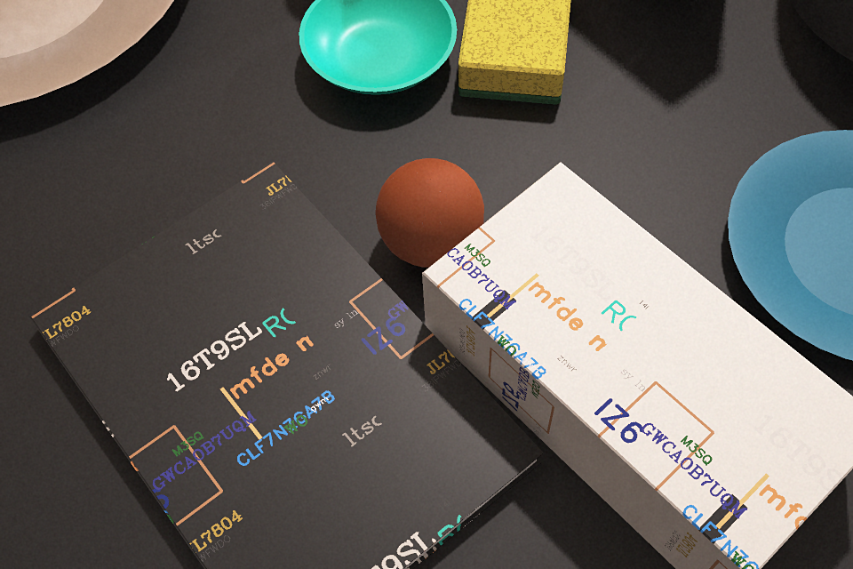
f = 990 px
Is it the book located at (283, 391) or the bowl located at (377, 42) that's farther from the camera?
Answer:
The bowl.
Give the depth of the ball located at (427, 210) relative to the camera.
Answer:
49.0 centimetres.
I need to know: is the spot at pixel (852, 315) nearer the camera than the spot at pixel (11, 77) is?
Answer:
Yes.
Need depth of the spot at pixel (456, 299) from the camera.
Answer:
45.8 centimetres.
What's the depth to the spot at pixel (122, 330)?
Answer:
50.5 centimetres.
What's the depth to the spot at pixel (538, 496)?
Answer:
47.0 centimetres.
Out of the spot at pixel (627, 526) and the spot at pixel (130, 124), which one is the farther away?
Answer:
The spot at pixel (130, 124).
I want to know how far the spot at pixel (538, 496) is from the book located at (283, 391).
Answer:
13.3 centimetres.
